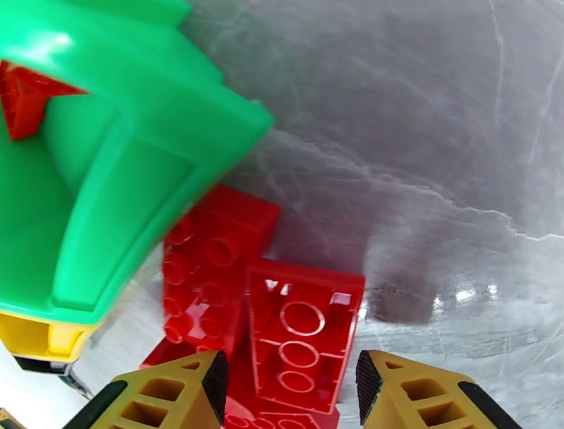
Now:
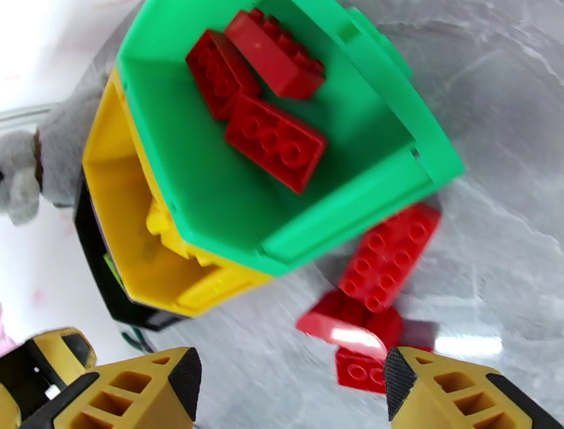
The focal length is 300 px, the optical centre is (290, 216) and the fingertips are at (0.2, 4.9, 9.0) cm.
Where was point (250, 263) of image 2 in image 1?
[55, 317]
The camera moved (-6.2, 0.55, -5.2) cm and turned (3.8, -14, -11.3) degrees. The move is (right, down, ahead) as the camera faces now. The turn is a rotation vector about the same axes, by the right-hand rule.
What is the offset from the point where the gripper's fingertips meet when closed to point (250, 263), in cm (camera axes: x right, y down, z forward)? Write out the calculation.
In image 1: (55, 317)
Lens distortion: too large to triangulate
Depth by eye ≈ 15.9 cm
Right of the camera = (x − centre x) × depth ÷ focal length = (250 − 290) × 15.9 ÷ 300 = -2.1 cm
Down from the camera = (y − centre y) × depth ÷ focal length = (263 − 216) × 15.9 ÷ 300 = 2.5 cm
Offset = (right, down, depth) − fingertips = (-2.1, 2.5, 15.9) − (0.2, 4.9, 9.0) = (-2.3, -2.4, 6.9) cm
Is that point where the fingertips would close? no
